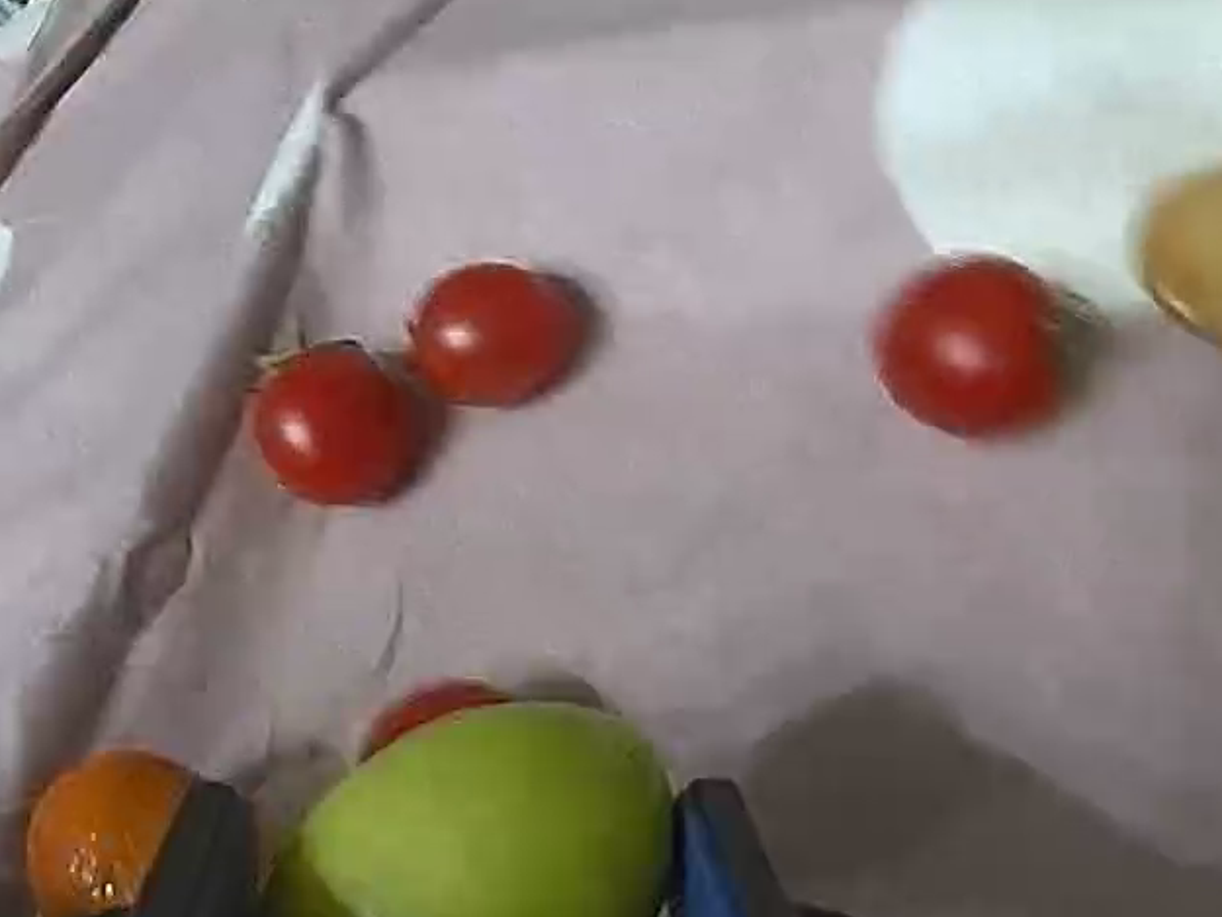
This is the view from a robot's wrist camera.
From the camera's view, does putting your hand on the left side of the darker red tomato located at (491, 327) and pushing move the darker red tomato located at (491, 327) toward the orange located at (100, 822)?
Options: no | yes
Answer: no
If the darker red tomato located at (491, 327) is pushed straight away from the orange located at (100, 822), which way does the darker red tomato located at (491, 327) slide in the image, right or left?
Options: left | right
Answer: right
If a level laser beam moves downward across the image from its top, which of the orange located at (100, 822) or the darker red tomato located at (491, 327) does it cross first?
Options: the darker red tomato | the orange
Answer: the darker red tomato
